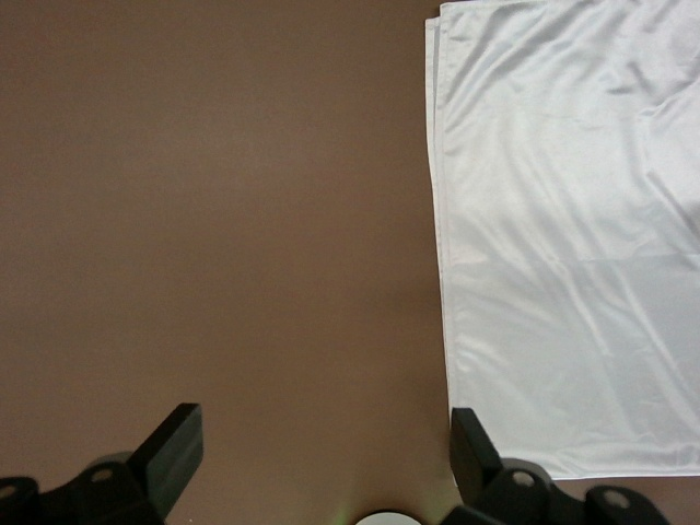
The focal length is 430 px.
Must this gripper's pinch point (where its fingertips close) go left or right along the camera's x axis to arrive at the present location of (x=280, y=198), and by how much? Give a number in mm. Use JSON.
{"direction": "left", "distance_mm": 91}

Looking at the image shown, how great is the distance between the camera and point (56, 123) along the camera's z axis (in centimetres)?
57.8

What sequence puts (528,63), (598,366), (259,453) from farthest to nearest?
(259,453)
(598,366)
(528,63)

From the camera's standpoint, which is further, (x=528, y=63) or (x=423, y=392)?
(x=423, y=392)

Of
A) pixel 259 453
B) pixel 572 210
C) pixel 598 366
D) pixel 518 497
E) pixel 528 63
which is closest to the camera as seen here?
pixel 518 497

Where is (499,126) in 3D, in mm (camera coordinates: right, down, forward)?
(194, -187, 562)

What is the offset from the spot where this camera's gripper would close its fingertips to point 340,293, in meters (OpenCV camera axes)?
(-0.008, -0.024, 0.452)

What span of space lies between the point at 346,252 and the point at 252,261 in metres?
0.136

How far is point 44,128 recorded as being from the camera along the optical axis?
1.904 ft

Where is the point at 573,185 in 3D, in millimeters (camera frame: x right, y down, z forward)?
(300, -112, 575)

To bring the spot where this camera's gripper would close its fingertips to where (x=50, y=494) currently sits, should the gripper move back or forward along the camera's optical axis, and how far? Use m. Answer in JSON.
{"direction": "back", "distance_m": 0.059}

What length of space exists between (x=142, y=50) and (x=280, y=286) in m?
0.364

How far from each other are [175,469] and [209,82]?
549mm

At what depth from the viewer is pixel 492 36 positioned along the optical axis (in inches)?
21.21

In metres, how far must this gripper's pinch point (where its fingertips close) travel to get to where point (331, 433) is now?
0.538

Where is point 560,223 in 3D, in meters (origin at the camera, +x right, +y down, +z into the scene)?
(0.287, -0.060, 0.586)

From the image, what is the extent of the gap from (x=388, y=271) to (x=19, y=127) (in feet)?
1.806

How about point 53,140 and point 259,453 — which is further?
point 259,453

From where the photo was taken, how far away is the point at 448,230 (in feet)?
1.944

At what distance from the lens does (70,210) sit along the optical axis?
1.978ft

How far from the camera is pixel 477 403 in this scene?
0.646 metres

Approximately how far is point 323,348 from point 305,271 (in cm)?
11.9

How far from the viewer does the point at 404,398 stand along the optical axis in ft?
2.124

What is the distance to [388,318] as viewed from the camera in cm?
62.2

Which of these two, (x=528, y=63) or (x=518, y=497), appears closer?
(x=518, y=497)

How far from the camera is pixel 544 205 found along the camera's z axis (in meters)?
0.581
